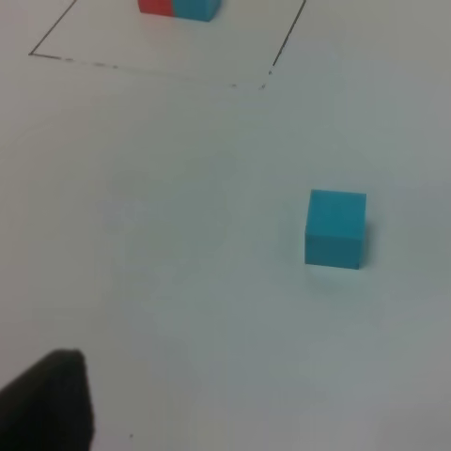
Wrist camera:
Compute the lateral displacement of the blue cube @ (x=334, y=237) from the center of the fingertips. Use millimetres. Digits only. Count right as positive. +50
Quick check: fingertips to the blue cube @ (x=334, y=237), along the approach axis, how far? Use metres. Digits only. 0.26
